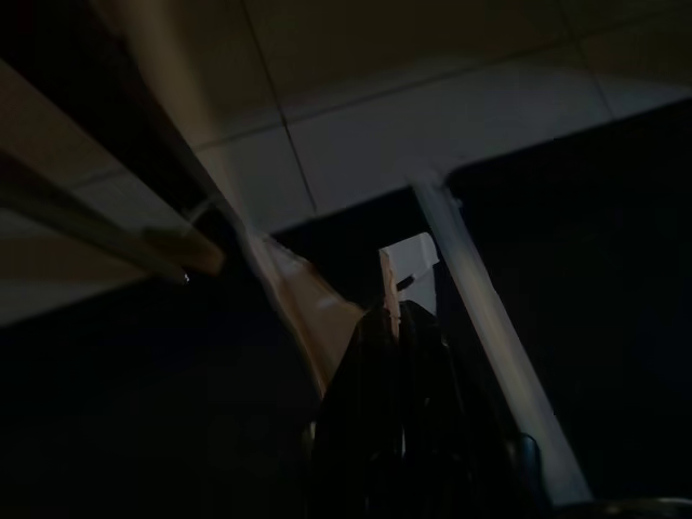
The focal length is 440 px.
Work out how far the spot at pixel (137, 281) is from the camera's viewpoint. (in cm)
70.5
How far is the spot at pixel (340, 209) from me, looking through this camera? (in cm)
75.6
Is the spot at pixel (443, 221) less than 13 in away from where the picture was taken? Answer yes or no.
no
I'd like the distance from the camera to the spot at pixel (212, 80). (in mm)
806
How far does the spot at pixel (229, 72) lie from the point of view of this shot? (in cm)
81.0
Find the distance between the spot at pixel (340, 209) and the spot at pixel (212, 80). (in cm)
34.6
